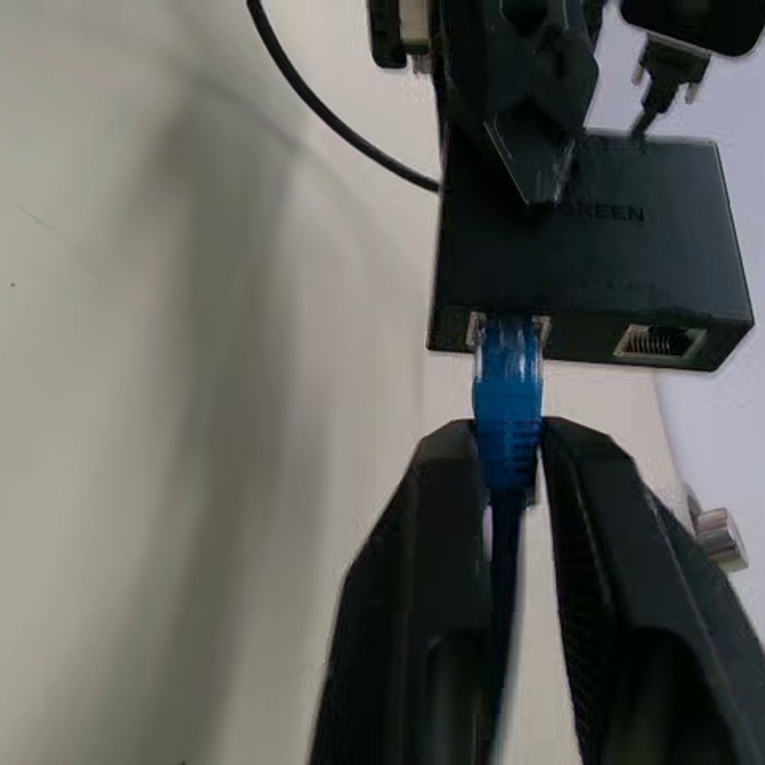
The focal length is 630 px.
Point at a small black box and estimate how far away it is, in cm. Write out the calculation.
Pixel: (628, 270)
Edges: (441, 236), (740, 258)
Apparent size = √((740 − 441)² + (258 − 236)²) = 300 px
True size ≈ 5.3 cm
Depth = focal length × true size ÷ apparent size = 630 × 5.3 ÷ 300 = 11.1 cm
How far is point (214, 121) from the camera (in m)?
0.21
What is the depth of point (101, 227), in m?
0.16
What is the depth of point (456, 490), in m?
0.07
